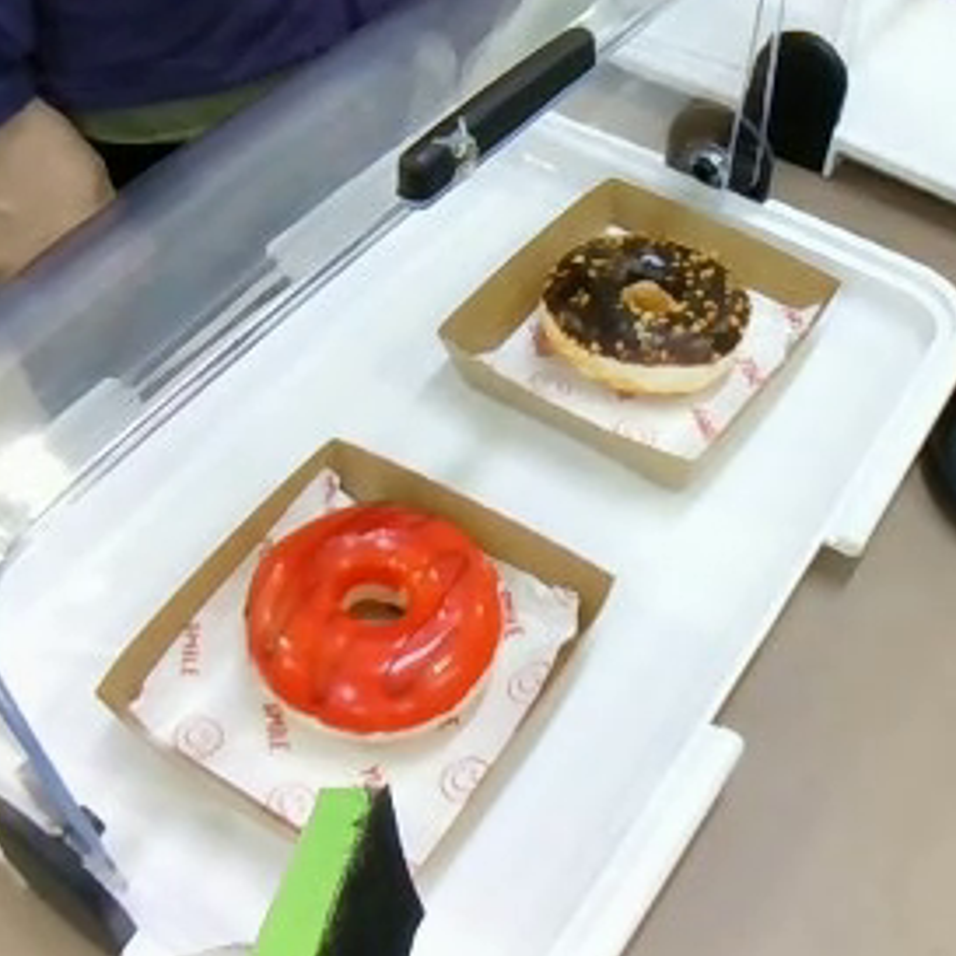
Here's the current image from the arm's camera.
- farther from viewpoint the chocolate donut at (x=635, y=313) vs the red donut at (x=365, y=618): The chocolate donut.
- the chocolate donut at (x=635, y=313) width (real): 8.8 cm.
